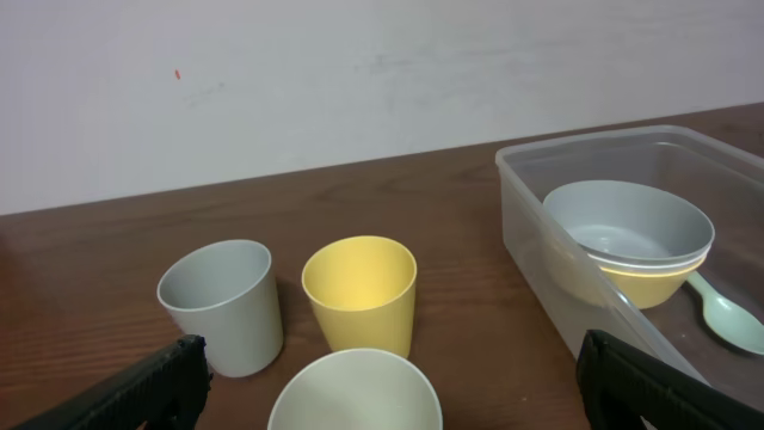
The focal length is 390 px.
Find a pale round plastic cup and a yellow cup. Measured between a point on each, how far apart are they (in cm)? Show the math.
Pale round plastic cup: at (216, 290), depth ~ 30.6 cm
Yellow cup: at (359, 272), depth ~ 30.0 cm
Offset across the image ~ 11.5 cm
Depth offset = 30.6 - 30.0 = 0.6 cm
Total distance = sqrt(offset across the image**2 + depth offset**2) = sqrt(11.5**2 + 0.6**2) = 11.5 cm
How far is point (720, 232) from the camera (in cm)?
31.9
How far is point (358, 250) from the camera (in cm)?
29.2
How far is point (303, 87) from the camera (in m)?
0.530
